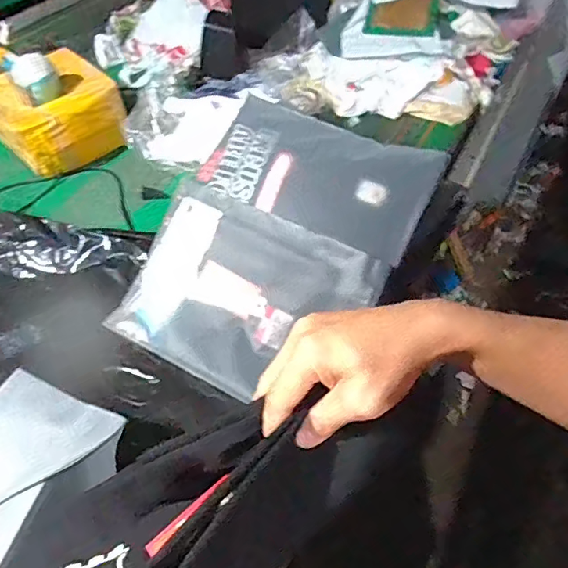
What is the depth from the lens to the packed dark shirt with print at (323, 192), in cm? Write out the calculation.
Opposite edges: (229, 128), (423, 212)
Actual size parallel to the image plane ≈ 30.0 cm
Apparent size = √((423 - 229)² + (212 - 128)²) = 211 px
Focal length ≈ 500 px
Distance from the camera = focal length · actual size / apparent size = 500 · 30.0 / 211 = 71.1 cm
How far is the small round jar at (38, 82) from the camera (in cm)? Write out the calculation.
Opposite edges: (20, 55), (51, 101)
Actual size parallel to the image plane ≈ 10.0 cm
Apparent size = √((51 - 20)² + (101 - 55)²) = 55 px
Distance from the camera = focal length · actual size / apparent size = 500 · 10.0 / 55 = 90.9 cm
